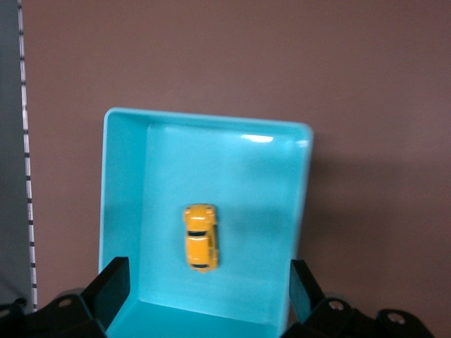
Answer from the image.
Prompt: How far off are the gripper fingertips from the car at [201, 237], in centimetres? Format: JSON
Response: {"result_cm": 23.9}

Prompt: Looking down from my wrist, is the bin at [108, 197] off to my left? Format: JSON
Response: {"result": true}

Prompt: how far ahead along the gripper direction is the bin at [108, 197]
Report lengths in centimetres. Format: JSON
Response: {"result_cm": 19.8}

